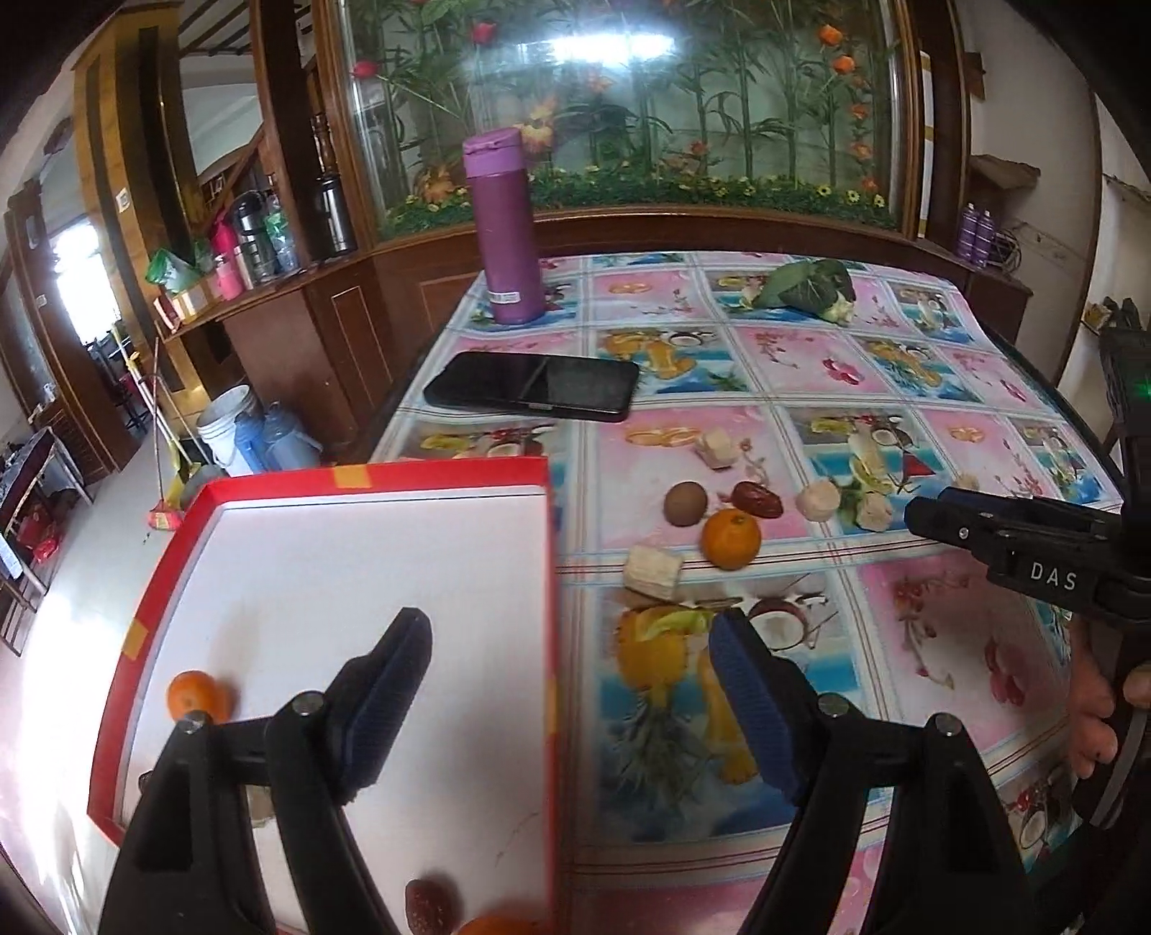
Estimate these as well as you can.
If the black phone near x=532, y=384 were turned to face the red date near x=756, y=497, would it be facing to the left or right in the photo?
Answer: right
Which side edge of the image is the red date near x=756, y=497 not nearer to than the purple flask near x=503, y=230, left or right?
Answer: left
